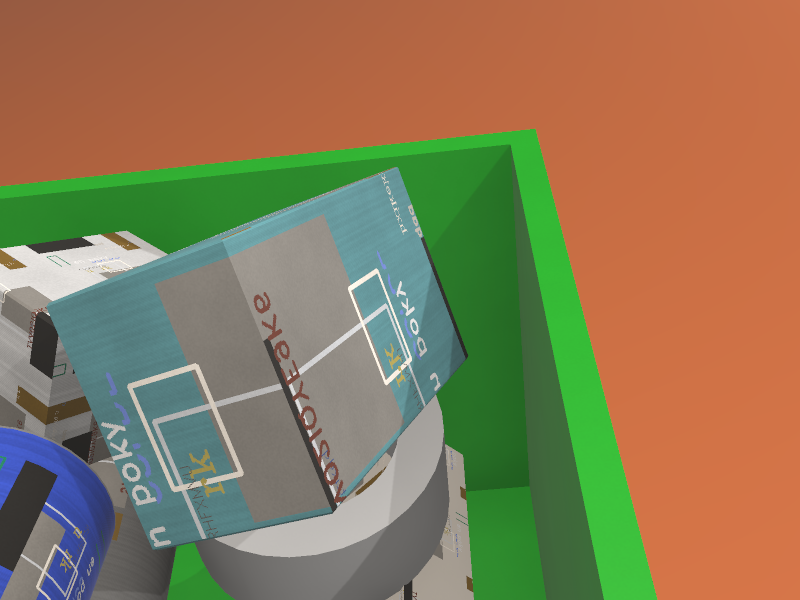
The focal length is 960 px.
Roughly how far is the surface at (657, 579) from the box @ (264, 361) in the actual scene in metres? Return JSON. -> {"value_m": 0.309}
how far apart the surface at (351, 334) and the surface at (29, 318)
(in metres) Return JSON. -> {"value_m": 0.125}
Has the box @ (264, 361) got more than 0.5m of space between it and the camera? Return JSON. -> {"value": false}
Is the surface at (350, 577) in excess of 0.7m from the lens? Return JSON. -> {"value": false}
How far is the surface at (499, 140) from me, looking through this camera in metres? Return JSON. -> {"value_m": 0.421}
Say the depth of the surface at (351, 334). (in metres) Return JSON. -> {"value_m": 0.305}
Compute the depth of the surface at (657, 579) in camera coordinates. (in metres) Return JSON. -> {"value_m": 0.488}
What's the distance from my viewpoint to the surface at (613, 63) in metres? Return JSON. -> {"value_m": 1.006}
